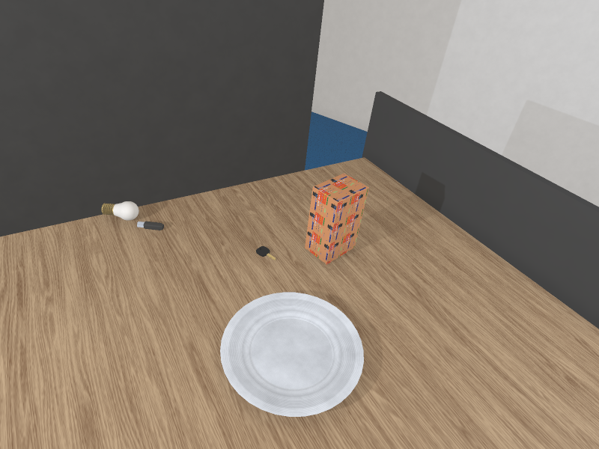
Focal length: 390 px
<question>Is the plug located at x=150, y=225 nearer than 46 cm to the camera or not? Answer yes or no.</question>
<answer>No</answer>
<question>Which is nearer to us in this shot, the bulb located at x=121, y=210 or the plate located at x=292, y=354?</question>
<answer>The plate</answer>
<question>Is the surface at x=22, y=142 nearer to the point the photo was taken from than the surface at x=337, y=325? Answer yes or no.</question>
<answer>No</answer>
<question>How far is the plate located at x=292, y=354 to the bulb located at x=121, y=210?</question>
<answer>Approximately 50 cm</answer>
